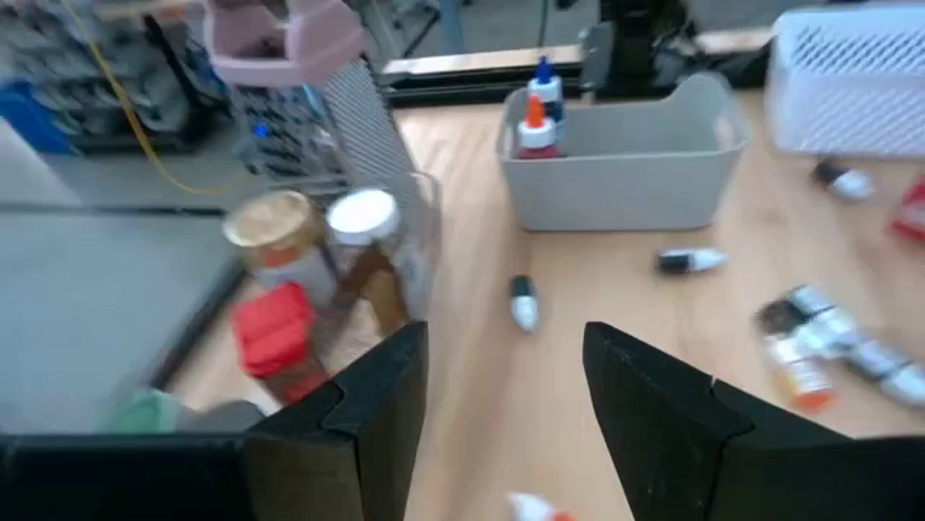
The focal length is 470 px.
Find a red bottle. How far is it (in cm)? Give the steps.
Location: (538, 128)
Edge pixels: (534, 94), (538, 158)
Span in pixels = sqrt((538 - 534)^2 + (158 - 94)^2) = 64 px
Actual span: about 5.0 cm
Depth = focal length * actual span / span in pixels = 470 * 5.0 / 64 = 36.7 cm
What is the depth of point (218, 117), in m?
2.870
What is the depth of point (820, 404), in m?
0.272
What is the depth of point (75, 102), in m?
2.588
